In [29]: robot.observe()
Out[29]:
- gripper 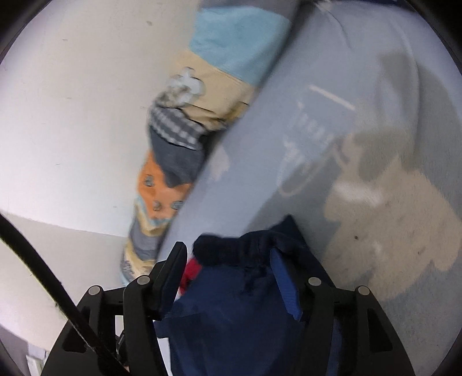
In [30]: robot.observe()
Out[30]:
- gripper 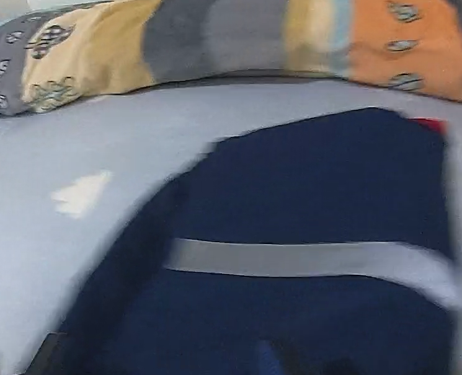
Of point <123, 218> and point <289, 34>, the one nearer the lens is point <123, 218>.
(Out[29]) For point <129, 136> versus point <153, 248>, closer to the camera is point <153, 248>.
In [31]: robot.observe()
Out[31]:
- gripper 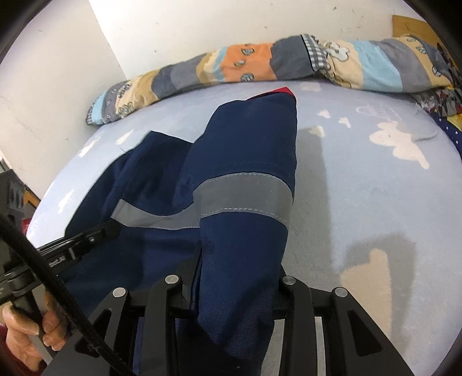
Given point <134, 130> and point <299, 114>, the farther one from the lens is point <134, 130>.
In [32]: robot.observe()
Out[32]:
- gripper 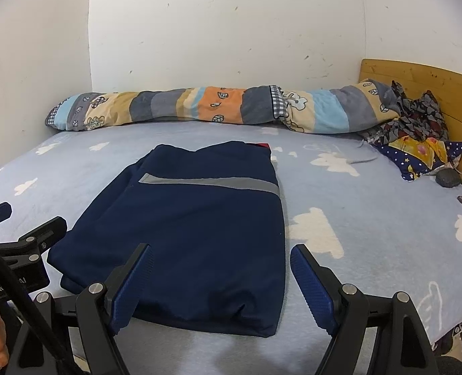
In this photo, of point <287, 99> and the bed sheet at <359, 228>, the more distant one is point <287, 99>.
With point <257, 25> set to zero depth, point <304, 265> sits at -875 mm.
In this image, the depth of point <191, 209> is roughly 253 mm.
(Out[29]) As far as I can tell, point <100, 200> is 1011 mm from the camera.
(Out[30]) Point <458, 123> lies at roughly 425 mm from the camera.
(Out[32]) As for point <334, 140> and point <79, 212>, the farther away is point <334, 140>.
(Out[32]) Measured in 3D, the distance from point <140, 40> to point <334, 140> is 1311 mm.
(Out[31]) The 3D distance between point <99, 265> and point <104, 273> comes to 12 mm.
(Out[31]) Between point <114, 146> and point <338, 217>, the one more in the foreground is point <338, 217>.
